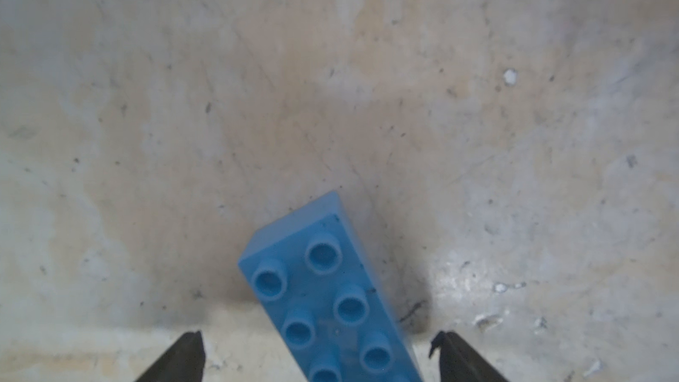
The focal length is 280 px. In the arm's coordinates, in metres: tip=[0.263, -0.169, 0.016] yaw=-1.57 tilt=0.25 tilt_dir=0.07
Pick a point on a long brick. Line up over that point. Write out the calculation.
Long brick: at (334, 320)
Spot straight below the gripper: (309, 337)
Error right in the image ≈ 0.007 m
Error up in the image ≈ 0.017 m
Image right, in the arm's axes = (cos(yaw), sin(yaw)) = (cos(-1.57), sin(-1.57)) = (0.001, -1.000)
Image up, in the arm's axes = (-sin(yaw), cos(yaw)) = (1.000, 0.001)
Move = error right × image right + error up × image up = 0.007 × (0.001, -1.000) + 0.017 × (1.000, 0.001) = (0.017, -0.007) m
New position = tip + move = (0.263, -0.169) + (0.017, -0.007) = (0.280, -0.176) m
Length of the move = √(0.017² + (-0.007)²) = 0.018 m
Lined up to begin with (within 0.02 m)? 0.018 < 0.02, so yes
